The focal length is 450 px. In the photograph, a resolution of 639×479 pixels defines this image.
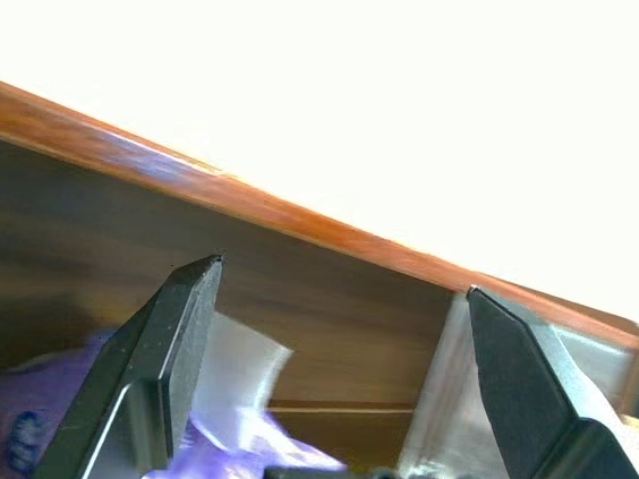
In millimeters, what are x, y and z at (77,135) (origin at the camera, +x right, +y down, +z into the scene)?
(-57, -25, 105)

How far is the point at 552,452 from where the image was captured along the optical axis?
2.87 inches

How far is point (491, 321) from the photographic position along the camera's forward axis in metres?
0.10

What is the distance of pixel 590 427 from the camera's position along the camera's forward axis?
69mm

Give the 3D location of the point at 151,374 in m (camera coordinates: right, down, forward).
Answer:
(-0.026, 0.021, 0.069)

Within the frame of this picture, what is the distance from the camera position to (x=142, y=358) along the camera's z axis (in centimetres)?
7.1

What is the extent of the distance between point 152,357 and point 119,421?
11 millimetres

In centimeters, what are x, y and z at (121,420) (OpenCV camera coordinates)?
(-2.9, 2.7, 6.5)

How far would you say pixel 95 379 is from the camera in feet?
0.22

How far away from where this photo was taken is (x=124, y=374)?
0.07m

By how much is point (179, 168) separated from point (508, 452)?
102 mm

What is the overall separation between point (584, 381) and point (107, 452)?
3.07 inches

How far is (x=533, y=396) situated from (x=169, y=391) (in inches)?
2.48

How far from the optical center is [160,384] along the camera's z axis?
69 mm

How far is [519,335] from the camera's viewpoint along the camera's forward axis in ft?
0.29

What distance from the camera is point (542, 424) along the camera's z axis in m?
0.07
